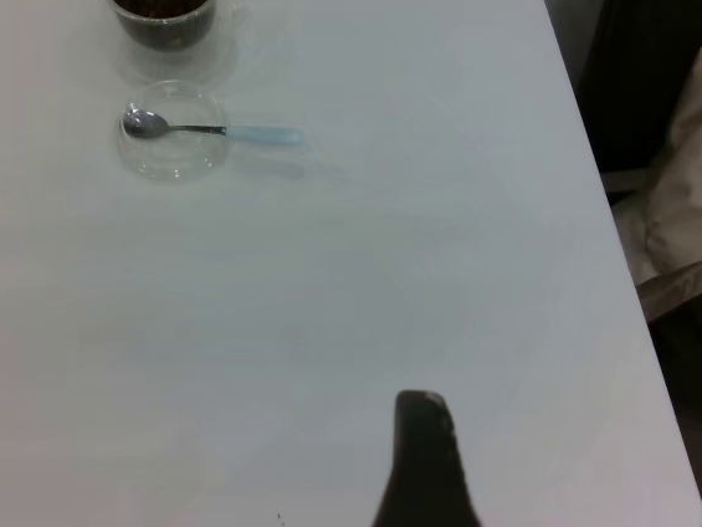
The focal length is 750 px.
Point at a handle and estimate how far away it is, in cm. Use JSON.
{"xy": [275, 136], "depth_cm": 57.4}
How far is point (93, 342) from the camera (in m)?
0.486
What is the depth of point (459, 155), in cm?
57.1
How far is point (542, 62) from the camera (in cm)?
62.3
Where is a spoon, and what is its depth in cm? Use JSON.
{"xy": [139, 123], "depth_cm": 57.3}
